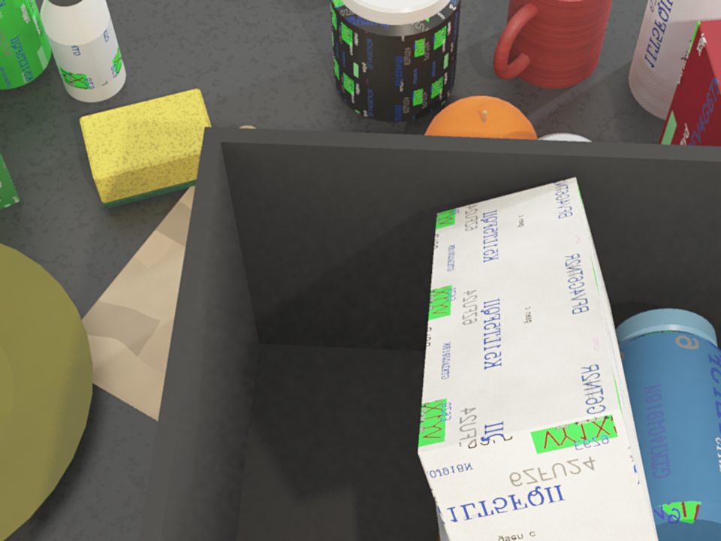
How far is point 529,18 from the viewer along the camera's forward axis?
2.722ft

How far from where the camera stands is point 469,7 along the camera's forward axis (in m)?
0.937

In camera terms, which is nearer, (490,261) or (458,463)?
(458,463)

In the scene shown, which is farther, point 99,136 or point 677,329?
point 99,136

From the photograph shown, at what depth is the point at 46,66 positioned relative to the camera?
2.972 ft

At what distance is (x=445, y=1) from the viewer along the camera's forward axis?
796 mm

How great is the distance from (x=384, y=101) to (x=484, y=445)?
473 mm

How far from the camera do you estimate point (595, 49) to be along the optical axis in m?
0.876

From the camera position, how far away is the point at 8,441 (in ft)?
2.464

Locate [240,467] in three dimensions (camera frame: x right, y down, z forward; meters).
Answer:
(-0.072, 0.118, 0.726)

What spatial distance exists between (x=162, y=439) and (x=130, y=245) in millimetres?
333

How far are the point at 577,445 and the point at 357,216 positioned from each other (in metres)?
0.264

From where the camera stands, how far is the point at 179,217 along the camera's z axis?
84.2cm

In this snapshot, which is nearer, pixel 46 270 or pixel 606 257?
pixel 606 257

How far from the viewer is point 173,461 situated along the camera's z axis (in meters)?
0.517

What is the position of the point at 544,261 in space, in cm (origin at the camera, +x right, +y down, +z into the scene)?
(8.0, -0.4, 52.3)

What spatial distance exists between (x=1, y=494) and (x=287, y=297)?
209 millimetres
